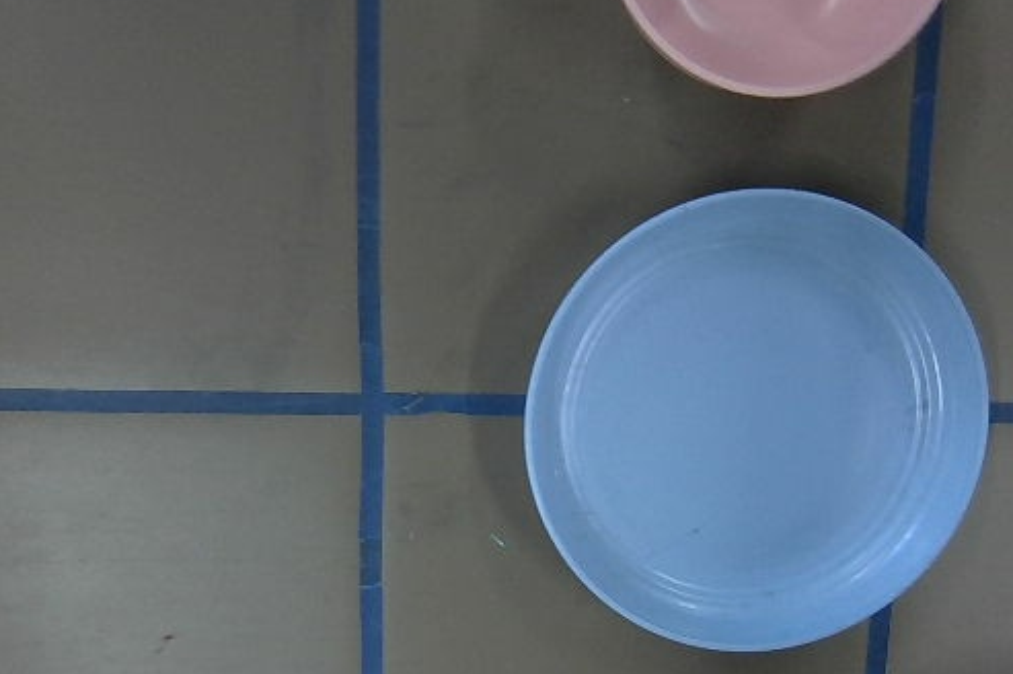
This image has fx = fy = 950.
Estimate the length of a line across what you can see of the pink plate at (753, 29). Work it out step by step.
True span ≈ 10.3 cm
Edges: (644, 31), (917, 31)
Span in pixels = 917 - 644 = 273 px
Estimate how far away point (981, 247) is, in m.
0.426
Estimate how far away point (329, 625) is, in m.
0.443
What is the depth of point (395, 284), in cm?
42.0
